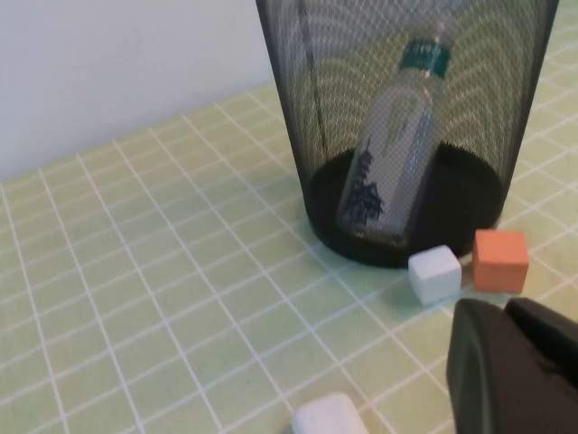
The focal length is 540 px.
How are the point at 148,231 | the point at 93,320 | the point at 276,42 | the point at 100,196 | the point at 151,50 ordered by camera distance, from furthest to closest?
the point at 151,50
the point at 100,196
the point at 148,231
the point at 93,320
the point at 276,42

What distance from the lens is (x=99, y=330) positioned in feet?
1.536

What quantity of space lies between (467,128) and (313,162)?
13.2cm

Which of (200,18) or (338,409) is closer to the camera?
(338,409)

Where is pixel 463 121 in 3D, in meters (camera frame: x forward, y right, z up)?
(0.445, 0.144, 0.083)

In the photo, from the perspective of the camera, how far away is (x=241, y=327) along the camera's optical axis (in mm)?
449

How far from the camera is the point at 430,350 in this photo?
0.410m

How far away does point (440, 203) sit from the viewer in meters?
0.496

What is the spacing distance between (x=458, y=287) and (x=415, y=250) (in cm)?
4.9

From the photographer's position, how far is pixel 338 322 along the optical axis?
44.1 centimetres

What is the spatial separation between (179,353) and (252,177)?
23.8cm

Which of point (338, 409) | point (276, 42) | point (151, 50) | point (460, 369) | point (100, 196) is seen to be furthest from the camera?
point (151, 50)

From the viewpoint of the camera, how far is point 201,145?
680 mm

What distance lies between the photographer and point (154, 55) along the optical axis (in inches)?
28.12

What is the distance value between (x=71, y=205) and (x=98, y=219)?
5.0 cm

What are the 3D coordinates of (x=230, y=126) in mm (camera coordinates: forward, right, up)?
(708, -71, 128)

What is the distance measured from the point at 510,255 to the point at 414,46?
17.4 cm

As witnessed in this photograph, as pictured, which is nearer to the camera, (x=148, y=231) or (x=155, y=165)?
(x=148, y=231)

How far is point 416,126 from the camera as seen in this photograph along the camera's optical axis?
433mm

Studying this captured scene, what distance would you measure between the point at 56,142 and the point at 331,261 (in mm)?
435

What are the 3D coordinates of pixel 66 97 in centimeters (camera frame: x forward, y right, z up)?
(69.4, -27.6, 16.1)

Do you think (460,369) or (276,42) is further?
(276,42)

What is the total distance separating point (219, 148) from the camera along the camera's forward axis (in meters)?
0.669
